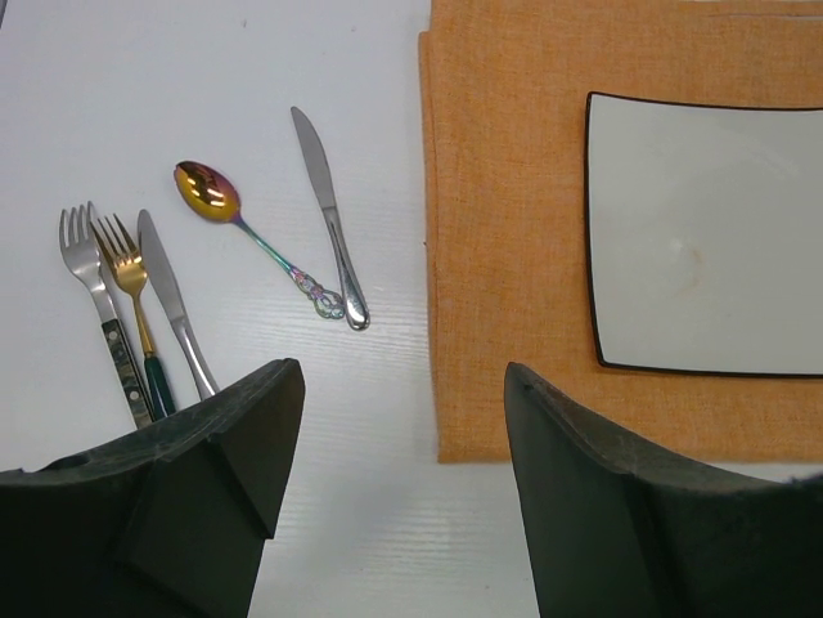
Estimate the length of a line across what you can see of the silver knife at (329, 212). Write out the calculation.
True size ≈ 18.1 cm
Edges: (304, 115), (361, 330)
Size in pixels = √((361 − 304)² + (330 − 115)²) = 222 px
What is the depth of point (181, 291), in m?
0.375
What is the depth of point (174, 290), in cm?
37.3
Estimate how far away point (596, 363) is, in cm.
36.9
